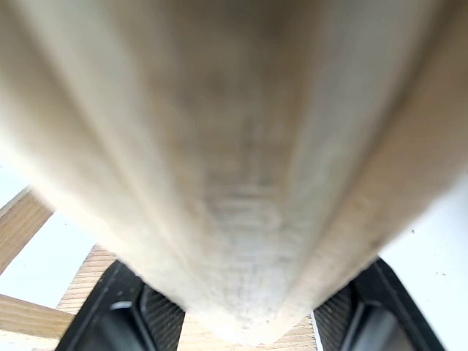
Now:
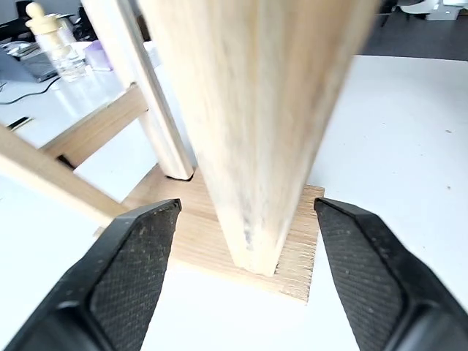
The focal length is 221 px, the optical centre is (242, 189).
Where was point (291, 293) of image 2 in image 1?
out of view
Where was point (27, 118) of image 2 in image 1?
out of view
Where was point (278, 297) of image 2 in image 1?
out of view
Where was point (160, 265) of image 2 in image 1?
on the gripper
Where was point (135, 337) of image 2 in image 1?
on the gripper
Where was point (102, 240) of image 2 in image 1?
on the gripper
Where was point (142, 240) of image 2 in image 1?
on the gripper
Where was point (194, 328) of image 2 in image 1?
out of view
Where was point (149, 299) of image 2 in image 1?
on the gripper
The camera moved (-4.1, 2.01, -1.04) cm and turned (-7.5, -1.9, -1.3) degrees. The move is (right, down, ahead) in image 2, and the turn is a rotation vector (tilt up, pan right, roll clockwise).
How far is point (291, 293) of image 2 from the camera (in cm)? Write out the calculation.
Match in image 1: out of view, so can't triangulate
Depth ≈ 18.0 cm
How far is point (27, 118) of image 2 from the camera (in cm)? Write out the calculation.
Match in image 1: out of view, so can't triangulate
Depth ≈ 52.9 cm
